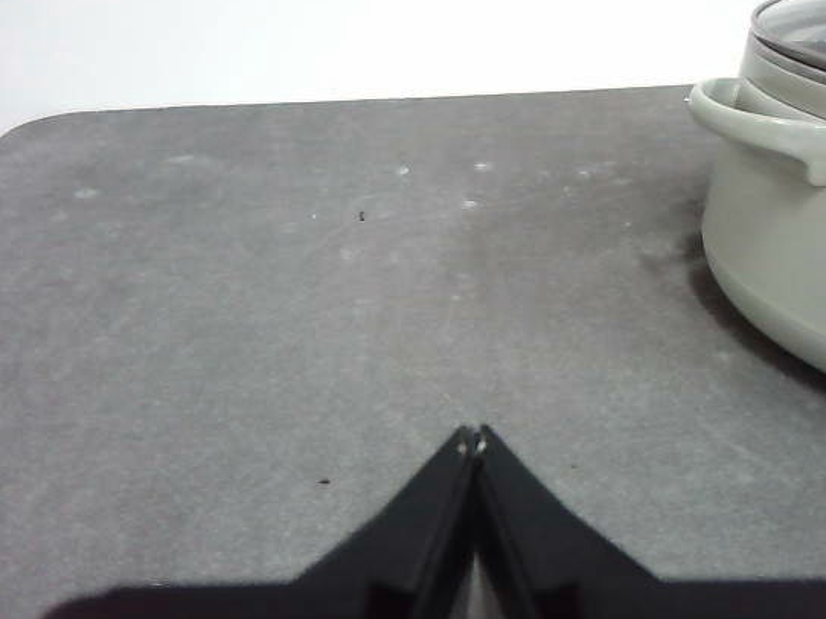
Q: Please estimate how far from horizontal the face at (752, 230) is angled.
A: 89°
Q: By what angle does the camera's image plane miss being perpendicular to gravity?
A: 57°
